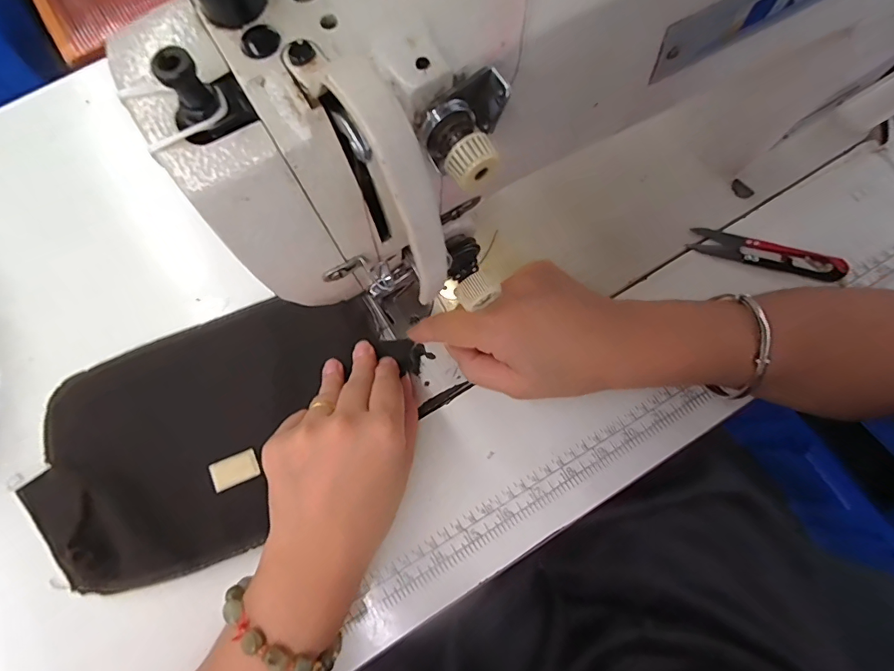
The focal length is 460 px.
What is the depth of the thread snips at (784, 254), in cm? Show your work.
Opposite edges: (691, 231), (849, 267)
True size: about 12.4 cm
Size in pixels = sqrt((849 - 691)^2 + (267 - 231)^2) = 162 px
Depth = focal length * true size / size in pixels = 460 * 12.4 / 162 = 35.2 cm
